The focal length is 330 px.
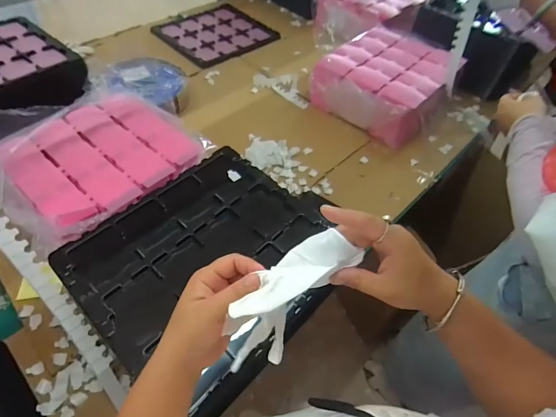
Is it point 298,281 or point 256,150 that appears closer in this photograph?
point 298,281

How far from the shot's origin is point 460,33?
89.9 cm

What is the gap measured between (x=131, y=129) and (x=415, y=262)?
0.719 meters

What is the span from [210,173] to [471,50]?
3.694 feet

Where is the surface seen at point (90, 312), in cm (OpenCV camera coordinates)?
(-26.4, 14.7, 47.1)

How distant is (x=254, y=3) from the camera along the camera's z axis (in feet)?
5.500

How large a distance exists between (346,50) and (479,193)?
666 millimetres

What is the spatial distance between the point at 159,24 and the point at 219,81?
0.516 meters

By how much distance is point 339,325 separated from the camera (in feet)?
4.341

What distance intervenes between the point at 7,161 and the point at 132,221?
0.344 m

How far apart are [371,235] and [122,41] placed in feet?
4.456

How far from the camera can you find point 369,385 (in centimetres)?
125.9

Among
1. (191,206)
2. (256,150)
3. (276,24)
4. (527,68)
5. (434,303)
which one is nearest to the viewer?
(434,303)

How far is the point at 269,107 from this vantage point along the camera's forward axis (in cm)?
108.9

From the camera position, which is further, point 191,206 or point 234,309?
point 191,206

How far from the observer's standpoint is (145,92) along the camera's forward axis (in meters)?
0.976

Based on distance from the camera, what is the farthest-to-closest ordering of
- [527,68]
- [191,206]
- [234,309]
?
[527,68]
[191,206]
[234,309]

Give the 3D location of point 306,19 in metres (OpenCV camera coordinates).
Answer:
(0.137, -0.896, 1.581)

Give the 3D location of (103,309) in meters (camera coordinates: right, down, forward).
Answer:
(-0.246, 0.142, 0.470)

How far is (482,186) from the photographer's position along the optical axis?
3.746ft

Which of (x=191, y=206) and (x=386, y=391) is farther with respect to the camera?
(x=386, y=391)

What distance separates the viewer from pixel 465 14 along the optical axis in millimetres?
889

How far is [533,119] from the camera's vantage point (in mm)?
586
